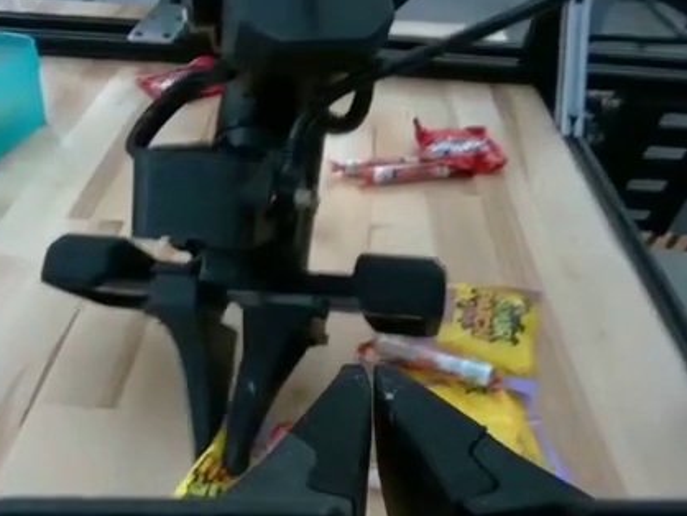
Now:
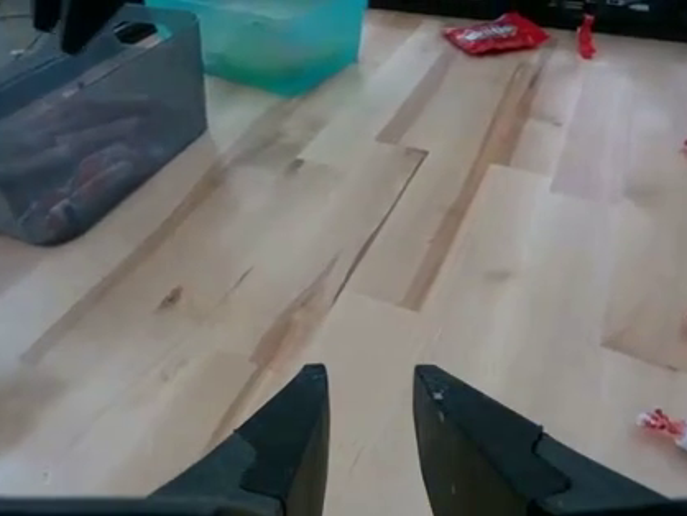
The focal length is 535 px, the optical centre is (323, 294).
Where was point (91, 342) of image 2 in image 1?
out of view
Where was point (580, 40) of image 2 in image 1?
hidden
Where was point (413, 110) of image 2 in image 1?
[108, 175]
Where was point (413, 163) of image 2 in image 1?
hidden
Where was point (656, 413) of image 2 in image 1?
hidden
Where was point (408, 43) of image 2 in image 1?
[102, 96]
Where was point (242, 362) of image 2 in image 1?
out of view
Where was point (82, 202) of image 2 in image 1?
out of view
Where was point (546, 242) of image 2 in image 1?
hidden
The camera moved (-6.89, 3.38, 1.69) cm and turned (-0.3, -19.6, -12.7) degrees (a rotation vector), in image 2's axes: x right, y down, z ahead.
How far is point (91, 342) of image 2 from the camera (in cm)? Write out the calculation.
In image 1: out of view, so can't triangulate
Depth by eye ≈ 27.2 cm
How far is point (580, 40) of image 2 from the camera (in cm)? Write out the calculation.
In image 1: hidden, so can't triangulate
Depth by eye ≈ 50.9 cm
